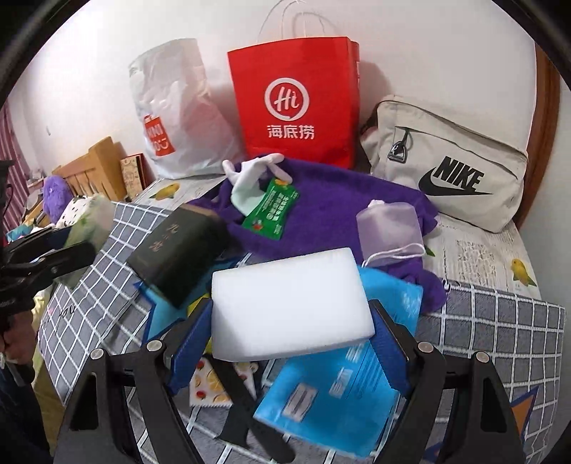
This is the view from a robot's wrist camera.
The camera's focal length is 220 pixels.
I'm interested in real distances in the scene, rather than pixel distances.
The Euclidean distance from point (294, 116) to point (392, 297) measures 34.0 cm.
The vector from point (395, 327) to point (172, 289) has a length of 22.9 cm.
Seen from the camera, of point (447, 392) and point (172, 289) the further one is point (172, 289).
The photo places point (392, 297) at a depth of 16.6 cm.
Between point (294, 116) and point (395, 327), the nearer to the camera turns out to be point (395, 327).
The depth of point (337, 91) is 29.4 cm.
